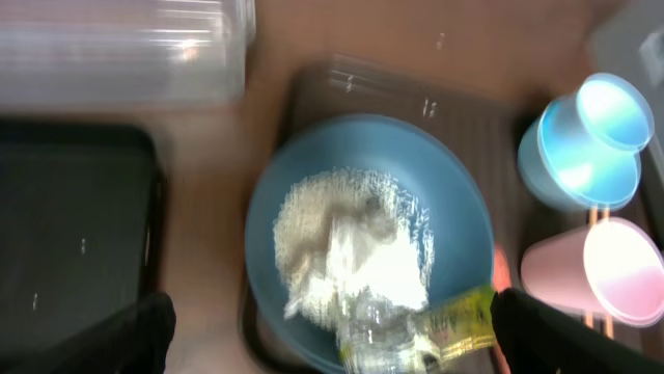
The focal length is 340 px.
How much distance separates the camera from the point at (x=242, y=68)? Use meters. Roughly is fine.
About 0.29 meters.
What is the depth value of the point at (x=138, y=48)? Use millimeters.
Maybe 238 millimeters.
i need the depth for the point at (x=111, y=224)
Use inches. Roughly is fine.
The point at (x=111, y=224) sits about 11 inches away.
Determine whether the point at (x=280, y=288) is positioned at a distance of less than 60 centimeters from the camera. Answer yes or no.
yes
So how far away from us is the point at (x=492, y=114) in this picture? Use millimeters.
I'd say 391 millimeters.
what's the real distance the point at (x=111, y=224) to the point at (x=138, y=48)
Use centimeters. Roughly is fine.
Estimated: 14 centimeters.
